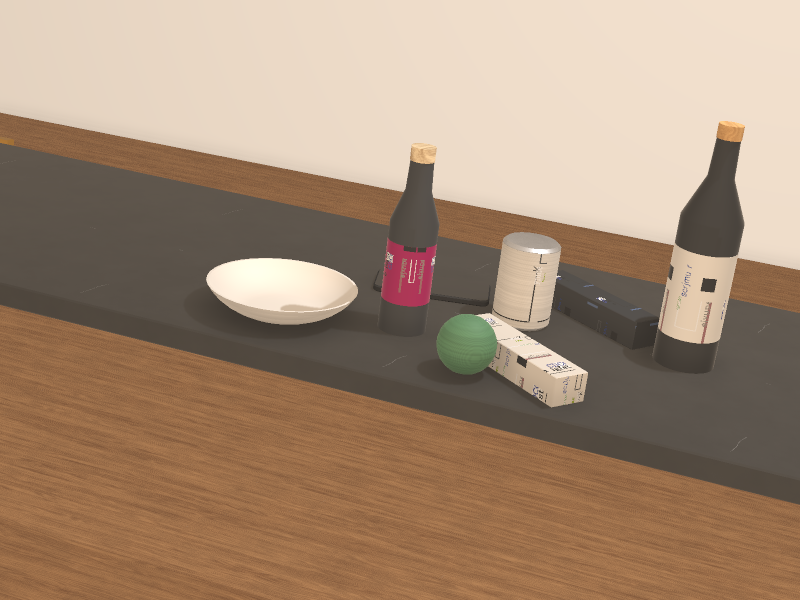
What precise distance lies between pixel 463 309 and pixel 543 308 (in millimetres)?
112

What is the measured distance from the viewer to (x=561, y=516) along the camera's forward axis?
303.0 cm

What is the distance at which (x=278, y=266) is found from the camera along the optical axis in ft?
5.615

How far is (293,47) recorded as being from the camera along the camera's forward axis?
535.5 centimetres

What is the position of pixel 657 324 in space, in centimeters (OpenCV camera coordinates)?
(32.5, 3.1, 166.9)

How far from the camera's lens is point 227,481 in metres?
3.002

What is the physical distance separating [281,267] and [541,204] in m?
3.628

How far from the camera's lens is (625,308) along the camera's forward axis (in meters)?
1.687

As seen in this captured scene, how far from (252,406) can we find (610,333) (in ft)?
5.998

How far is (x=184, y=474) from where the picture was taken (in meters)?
3.009

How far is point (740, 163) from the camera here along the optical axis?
4.977 metres

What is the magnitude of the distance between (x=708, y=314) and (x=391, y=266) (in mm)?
383

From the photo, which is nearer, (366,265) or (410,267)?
(410,267)

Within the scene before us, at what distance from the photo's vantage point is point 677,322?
62.72 inches

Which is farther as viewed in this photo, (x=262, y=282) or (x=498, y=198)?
(x=498, y=198)

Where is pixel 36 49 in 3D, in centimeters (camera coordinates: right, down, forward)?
(-156.5, -107.9, 570.0)

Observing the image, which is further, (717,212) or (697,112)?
(697,112)
